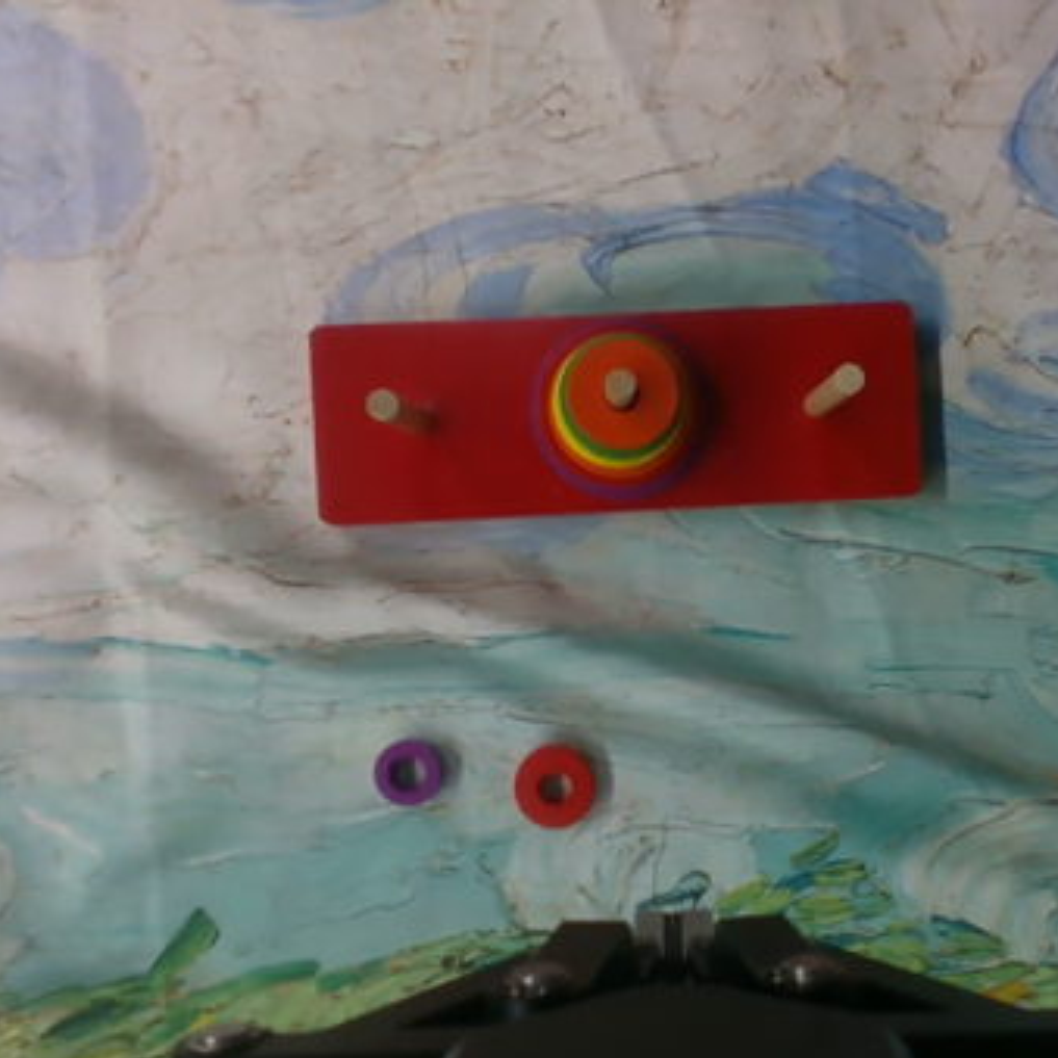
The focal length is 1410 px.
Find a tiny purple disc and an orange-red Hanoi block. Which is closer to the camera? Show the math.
Tiny purple disc: pixel (410, 759), depth: about 42.0 cm
Orange-red Hanoi block: pixel (597, 416), depth: about 37.3 cm
Depths: 37.3 < 42.0
Closer to the camera: orange-red Hanoi block
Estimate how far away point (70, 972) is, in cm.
41.6
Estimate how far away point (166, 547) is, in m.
0.419
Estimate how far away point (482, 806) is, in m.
0.423
